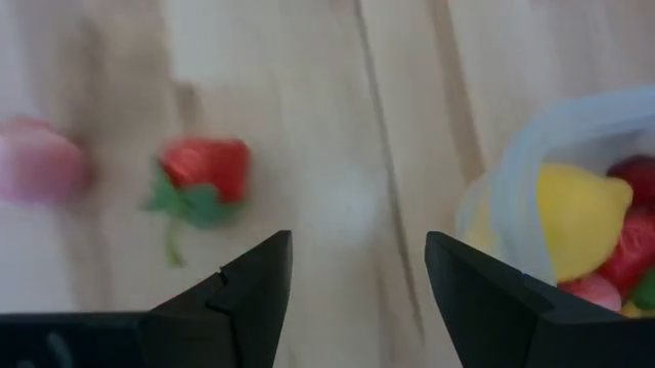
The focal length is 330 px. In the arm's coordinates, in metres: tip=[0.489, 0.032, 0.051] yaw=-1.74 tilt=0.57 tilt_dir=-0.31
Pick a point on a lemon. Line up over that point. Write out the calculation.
Lemon: pixel (578, 214)
Going straight down, the gripper lands at: (347, 248)
Error right in the picture: about 0.072 m
Error up in the picture: about 0.010 m
Picture right, in the arm's axes = (cos(yaw), sin(yaw)) = (cos(-1.74), sin(-1.74)) = (-0.168, -0.986)
Picture up, in the arm's axes = (-sin(yaw), cos(yaw)) = (0.986, -0.168)
Move = error right * picture right + error up * picture up = 0.072 * (-0.168, -0.986) + 0.010 * (0.986, -0.168) = (-0.002, -0.073) m
Target = tip + move = (0.489, 0.032) + (-0.002, -0.073) = (0.487, -0.041) m
Length of the move = sqrt((-0.002)^2 + (-0.073)^2) = 0.073 m
Lined up before moving (within 0.02 m)? 0.073 >= 0.02, so no
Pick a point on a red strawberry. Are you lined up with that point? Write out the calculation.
Red strawberry: pixel (205, 168)
Going straight down, the gripper lands at: (347, 248)
Error right in the picture: about -0.053 m
Error up in the picture: about 0.026 m
Picture right, in the arm's axes = (cos(yaw), sin(yaw)) = (cos(-1.74), sin(-1.74)) = (-0.168, -0.986)
Picture up, in the arm's axes = (-sin(yaw), cos(yaw)) = (0.986, -0.168)
Move = error right * picture right + error up * picture up = -0.053 * (-0.168, -0.986) + 0.026 * (0.986, -0.168) = (0.035, 0.048) m
Target = tip + move = (0.489, 0.032) + (0.035, 0.048) = (0.524, 0.080) m
Length of the move = sqrt(0.035^2 + 0.048^2) = 0.059 m
Lined up (within 0.02 m)? 0.059 >= 0.02, so no
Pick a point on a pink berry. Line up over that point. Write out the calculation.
Pink berry: pixel (37, 175)
Going straight down, the gripper lands at: (347, 248)
Error right in the picture: about -0.108 m
Error up in the picture: about 0.023 m
Picture right, in the arm's axes = (cos(yaw), sin(yaw)) = (cos(-1.74), sin(-1.74)) = (-0.168, -0.986)
Picture up, in the arm's axes = (-sin(yaw), cos(yaw)) = (0.986, -0.168)
Move = error right * picture right + error up * picture up = -0.108 * (-0.168, -0.986) + 0.023 * (0.986, -0.168) = (0.041, 0.103) m
Target = tip + move = (0.489, 0.032) + (0.041, 0.103) = (0.530, 0.135) m
Length of the move = sqrt(0.041^2 + 0.103^2) = 0.111 m
Lined up before moving (within 0.02 m)? 0.111 >= 0.02, so no
